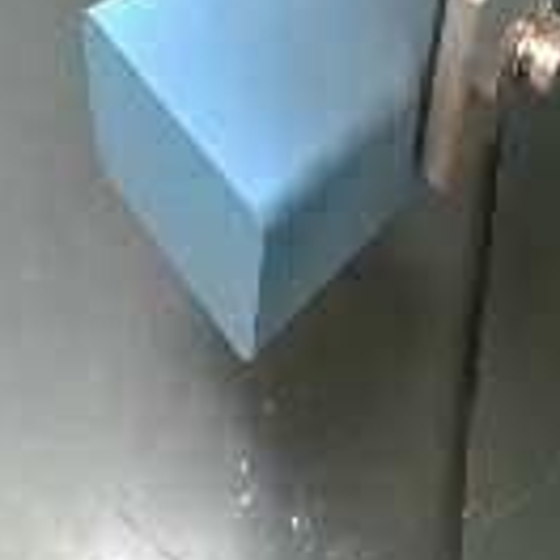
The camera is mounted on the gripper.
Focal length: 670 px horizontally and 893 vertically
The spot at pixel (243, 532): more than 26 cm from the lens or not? no
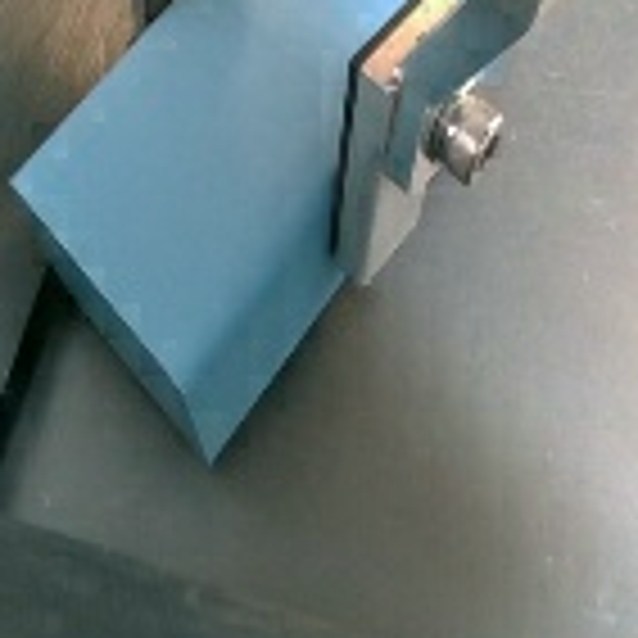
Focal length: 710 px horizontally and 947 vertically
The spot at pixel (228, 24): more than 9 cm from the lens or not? yes
